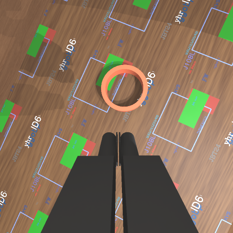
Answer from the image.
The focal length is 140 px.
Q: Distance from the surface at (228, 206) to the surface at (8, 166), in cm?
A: ~47.9 cm
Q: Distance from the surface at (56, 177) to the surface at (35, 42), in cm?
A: ~31.5 cm
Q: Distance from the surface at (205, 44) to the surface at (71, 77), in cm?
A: ~29.5 cm
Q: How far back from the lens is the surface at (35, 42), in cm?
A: ~32.1 cm
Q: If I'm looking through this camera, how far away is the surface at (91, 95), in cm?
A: ~30.5 cm
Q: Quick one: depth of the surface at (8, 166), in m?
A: ~0.320 m
